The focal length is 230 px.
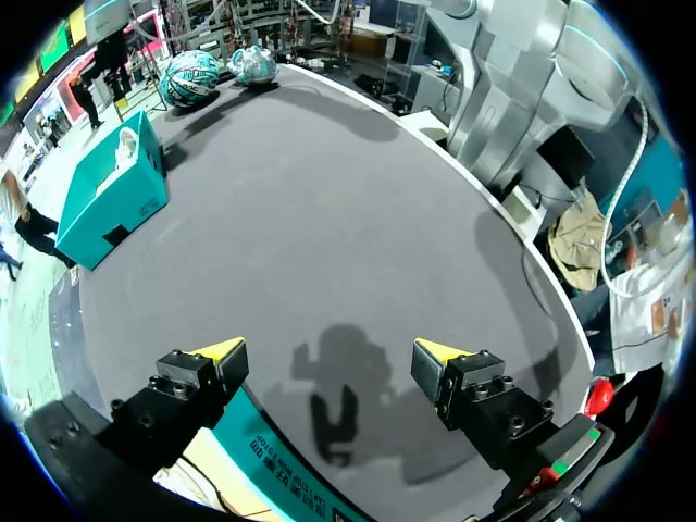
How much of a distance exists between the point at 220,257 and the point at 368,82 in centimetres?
272.0

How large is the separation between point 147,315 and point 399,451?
47.7 cm

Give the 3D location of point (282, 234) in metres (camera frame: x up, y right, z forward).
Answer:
(0.044, -0.100, 0.379)

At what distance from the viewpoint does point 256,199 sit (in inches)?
15.99

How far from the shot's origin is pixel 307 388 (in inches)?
11.17

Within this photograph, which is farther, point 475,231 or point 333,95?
point 333,95

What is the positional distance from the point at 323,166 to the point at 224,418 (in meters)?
0.460

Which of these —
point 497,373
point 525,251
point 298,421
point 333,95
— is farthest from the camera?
point 333,95

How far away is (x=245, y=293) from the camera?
33.3cm

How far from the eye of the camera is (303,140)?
485 mm

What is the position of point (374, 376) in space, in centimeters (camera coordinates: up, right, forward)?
(-16.6, 4.7, 29.7)

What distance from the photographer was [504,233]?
421 mm

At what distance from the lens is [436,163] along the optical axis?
489 millimetres

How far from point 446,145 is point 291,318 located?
0.920 meters

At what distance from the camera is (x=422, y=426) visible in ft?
0.868

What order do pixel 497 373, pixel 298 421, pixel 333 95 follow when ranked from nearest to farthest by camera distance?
pixel 497 373 → pixel 298 421 → pixel 333 95

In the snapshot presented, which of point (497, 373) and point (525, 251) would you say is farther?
point (525, 251)

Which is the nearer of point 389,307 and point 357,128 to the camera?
point 389,307

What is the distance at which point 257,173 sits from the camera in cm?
43.4

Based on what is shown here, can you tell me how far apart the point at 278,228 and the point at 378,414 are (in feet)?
1.106

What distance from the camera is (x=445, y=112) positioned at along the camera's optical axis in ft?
3.228

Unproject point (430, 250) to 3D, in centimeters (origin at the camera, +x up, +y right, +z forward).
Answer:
(1.8, 15.6, 38.6)

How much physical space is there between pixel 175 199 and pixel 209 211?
4.53 inches
